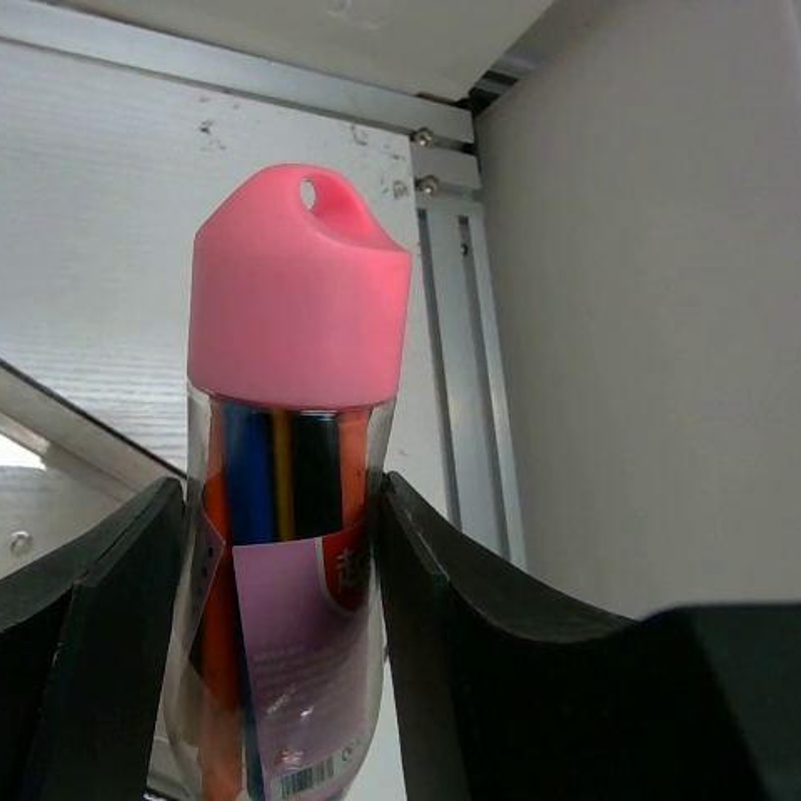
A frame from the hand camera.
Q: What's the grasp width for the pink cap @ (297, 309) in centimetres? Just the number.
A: 3.8
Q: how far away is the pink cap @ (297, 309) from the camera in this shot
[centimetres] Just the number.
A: 11.1
